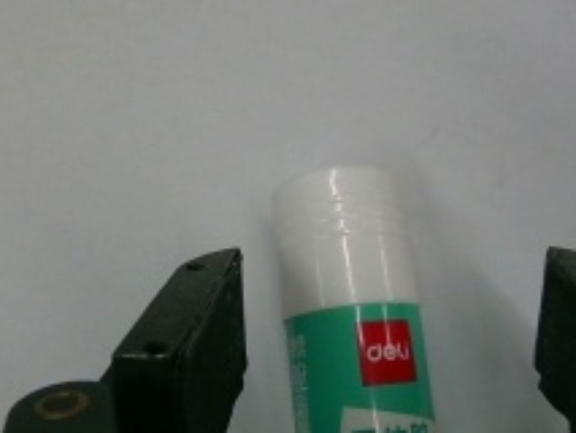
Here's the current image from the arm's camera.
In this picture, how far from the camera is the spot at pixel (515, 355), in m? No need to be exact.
approximately 0.12 m

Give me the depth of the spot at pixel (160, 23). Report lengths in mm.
approximately 149 mm

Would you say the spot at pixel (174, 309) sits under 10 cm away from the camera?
yes

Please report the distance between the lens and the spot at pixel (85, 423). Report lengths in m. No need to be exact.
approximately 0.06 m

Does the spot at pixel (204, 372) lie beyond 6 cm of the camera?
yes

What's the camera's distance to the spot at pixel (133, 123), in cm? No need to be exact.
approximately 14 cm

